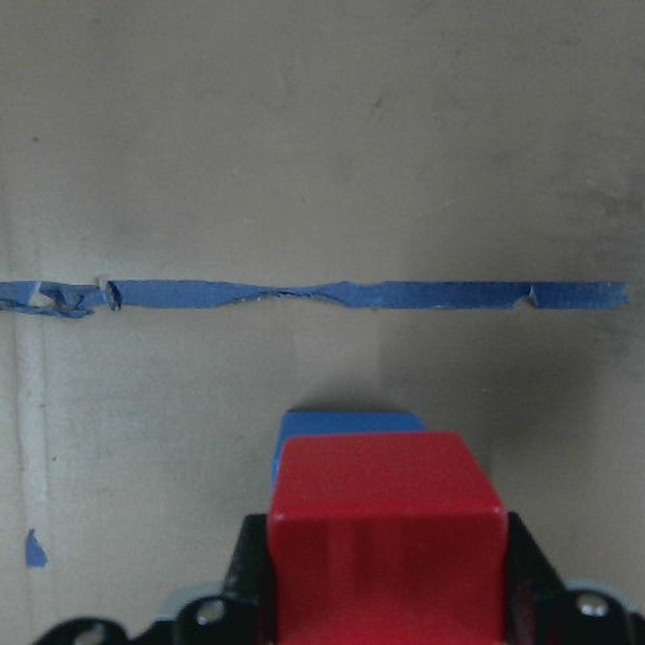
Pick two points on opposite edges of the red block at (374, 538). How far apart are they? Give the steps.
Real size ≈ 4.9 cm
Endpoints: (269, 538), (505, 538)
Apparent size = 505 − 269 = 236 px
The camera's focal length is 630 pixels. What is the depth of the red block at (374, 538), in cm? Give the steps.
Distance from the camera = focal length × real size ÷ apparent size = 630 × 4.9 ÷ 236 = 13.1 cm
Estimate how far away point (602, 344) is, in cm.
22.8
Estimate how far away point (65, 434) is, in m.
0.228
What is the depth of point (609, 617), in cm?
10.6
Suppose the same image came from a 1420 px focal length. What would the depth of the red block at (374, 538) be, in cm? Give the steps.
Distance from the camera = focal length × real size ÷ apparent size = 1420 × 4.9 ÷ 236 = 29.5 cm
